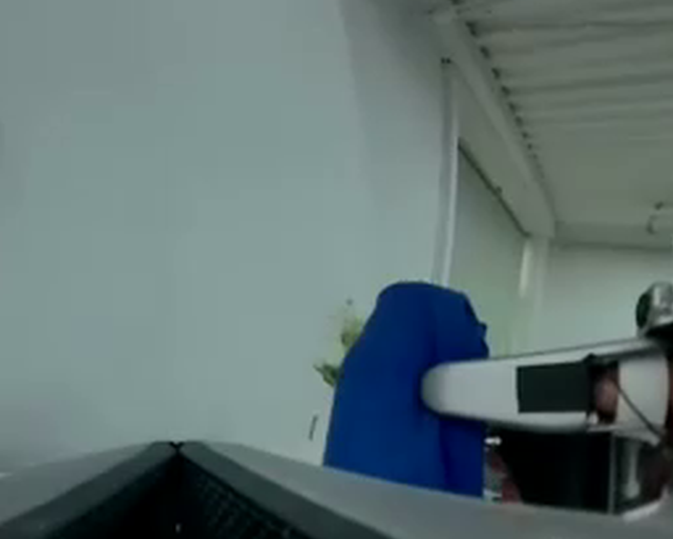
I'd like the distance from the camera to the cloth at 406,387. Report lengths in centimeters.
19.8 centimeters

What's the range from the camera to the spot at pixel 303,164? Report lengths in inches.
42.2 inches

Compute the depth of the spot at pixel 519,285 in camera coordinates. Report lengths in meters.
4.750 meters

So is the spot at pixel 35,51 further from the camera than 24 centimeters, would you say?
yes

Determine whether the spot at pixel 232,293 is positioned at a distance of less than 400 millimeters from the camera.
no

